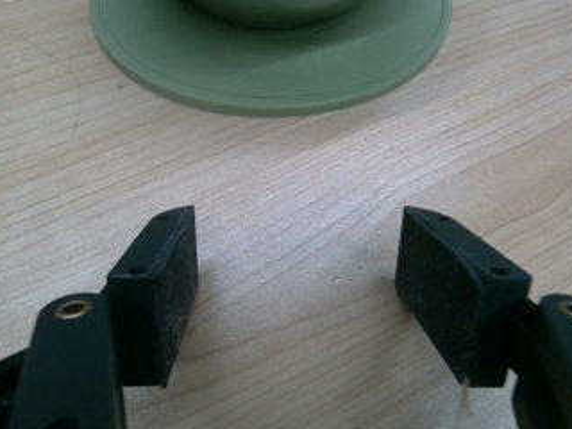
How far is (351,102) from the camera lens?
0.469ft

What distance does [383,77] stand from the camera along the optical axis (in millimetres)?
149

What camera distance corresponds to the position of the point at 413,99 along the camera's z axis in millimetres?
149

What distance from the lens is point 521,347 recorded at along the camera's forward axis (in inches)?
2.64

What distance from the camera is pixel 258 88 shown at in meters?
0.142

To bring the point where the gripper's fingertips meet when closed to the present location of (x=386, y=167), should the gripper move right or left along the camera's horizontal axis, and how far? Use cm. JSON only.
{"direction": "right", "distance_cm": 3.2}

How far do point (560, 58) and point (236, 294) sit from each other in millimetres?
163

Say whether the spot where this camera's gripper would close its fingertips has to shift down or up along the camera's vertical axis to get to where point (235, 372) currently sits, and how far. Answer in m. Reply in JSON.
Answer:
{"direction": "down", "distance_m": 0.032}

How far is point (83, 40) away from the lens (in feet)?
0.517

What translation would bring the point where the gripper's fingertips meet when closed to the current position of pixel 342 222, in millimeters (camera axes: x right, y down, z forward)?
(15, -5, 6)

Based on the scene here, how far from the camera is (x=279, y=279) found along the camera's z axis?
10.9 centimetres

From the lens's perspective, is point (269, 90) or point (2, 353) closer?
point (2, 353)

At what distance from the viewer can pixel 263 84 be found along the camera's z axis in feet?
0.467

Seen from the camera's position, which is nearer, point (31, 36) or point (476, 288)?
point (476, 288)

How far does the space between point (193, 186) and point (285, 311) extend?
0.162 ft

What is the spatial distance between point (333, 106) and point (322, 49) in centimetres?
2.9

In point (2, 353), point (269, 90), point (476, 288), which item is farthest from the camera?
point (269, 90)

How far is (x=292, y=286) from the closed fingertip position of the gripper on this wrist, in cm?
1.4

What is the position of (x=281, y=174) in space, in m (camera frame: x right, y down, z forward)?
(-0.002, -0.013, 0.128)

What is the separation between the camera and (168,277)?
0.072 m

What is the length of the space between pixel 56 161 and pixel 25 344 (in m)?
0.060

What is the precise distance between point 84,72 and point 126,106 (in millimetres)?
27

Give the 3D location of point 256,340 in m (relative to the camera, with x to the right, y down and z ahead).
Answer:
(-0.008, 0.033, 0.100)

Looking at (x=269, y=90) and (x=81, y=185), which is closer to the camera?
(x=81, y=185)

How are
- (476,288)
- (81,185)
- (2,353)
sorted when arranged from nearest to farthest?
(476,288) < (2,353) < (81,185)

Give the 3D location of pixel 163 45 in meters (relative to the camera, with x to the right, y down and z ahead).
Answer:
(-0.049, -0.067, 0.151)

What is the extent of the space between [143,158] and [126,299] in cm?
7.4
